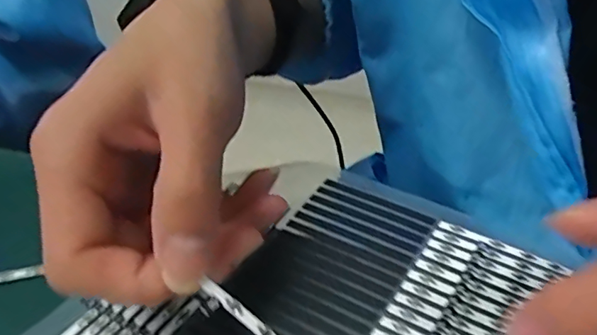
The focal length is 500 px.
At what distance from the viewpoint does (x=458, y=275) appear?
20.2 centimetres

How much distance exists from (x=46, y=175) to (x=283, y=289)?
0.320 feet

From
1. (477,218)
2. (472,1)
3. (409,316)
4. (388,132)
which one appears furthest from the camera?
(388,132)

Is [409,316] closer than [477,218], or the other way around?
[409,316]

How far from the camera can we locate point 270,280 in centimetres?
21.7

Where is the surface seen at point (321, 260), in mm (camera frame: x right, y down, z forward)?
(11, 42, 221)

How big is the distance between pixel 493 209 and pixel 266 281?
12.0 centimetres

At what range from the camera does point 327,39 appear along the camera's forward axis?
353 millimetres

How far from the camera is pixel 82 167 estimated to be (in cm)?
17.4

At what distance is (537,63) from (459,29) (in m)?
0.039

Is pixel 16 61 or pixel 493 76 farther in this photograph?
pixel 16 61

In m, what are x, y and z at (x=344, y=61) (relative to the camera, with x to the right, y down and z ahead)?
(0.036, -0.081, 0.388)

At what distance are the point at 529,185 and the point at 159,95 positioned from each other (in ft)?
0.573

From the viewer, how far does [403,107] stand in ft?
0.967

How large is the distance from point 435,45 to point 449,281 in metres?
0.112

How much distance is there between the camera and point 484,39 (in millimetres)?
223

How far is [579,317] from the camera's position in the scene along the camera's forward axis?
11.6 cm

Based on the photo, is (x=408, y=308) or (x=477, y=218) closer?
(x=408, y=308)

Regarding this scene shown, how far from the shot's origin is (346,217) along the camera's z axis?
24.0cm

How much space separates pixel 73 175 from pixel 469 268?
154 millimetres

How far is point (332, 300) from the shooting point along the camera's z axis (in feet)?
0.675

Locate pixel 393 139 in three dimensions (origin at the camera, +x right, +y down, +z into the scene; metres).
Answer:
(0.063, -0.019, 0.326)

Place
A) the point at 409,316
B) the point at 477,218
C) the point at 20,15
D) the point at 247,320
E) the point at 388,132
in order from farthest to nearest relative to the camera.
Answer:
the point at 20,15
the point at 388,132
the point at 477,218
the point at 409,316
the point at 247,320
